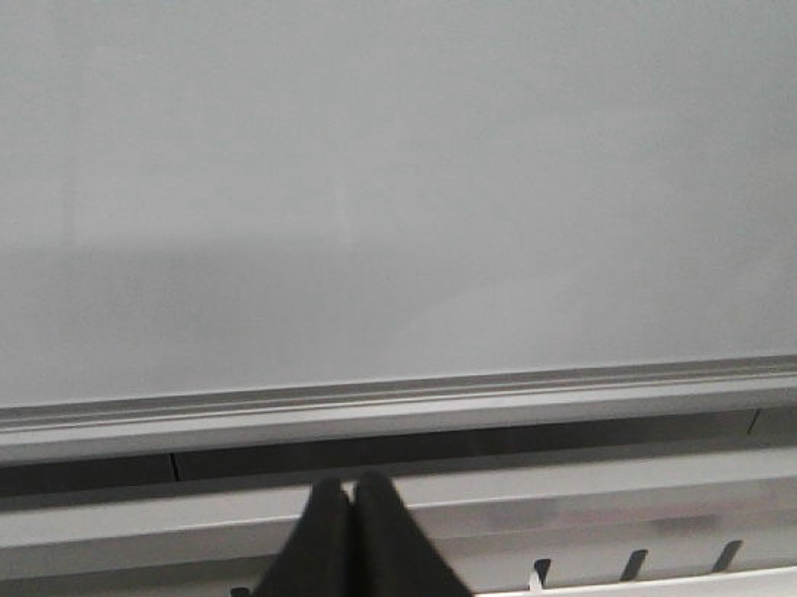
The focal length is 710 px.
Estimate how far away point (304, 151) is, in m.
0.218
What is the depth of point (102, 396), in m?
0.258
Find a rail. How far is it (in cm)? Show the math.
Location: (351, 397)
Edge pixels: (346, 386), (350, 437)
Apparent span = √((350 − 346)² + (437 − 386)²) = 51 px
Physical span ≈ 1.8 cm
Depth = focal length × physical span ÷ apparent span = 710 × 1.8 ÷ 51 = 25.1 cm
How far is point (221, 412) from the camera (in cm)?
23.6
